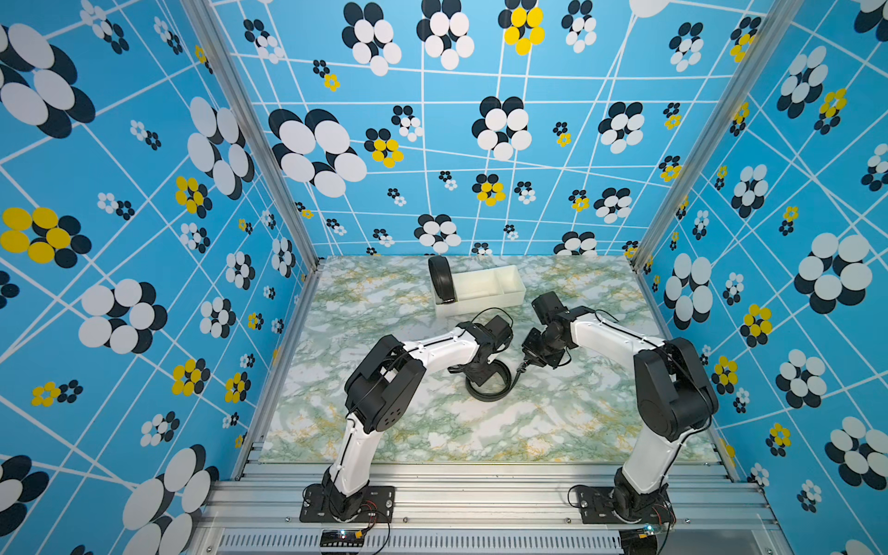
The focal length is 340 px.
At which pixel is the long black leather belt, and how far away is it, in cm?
(443, 287), 97.5 cm
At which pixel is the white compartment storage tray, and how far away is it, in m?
(492, 289), 1.135 m
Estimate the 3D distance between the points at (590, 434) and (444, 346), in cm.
49.6
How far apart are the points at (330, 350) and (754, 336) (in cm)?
108.9
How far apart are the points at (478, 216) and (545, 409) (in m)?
0.629
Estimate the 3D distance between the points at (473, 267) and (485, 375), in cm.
48.0
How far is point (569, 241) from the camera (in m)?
1.204
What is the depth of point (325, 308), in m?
1.104
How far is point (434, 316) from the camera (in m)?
1.081
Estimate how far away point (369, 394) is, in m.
0.527
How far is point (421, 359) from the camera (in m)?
0.547
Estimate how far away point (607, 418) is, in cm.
87.7
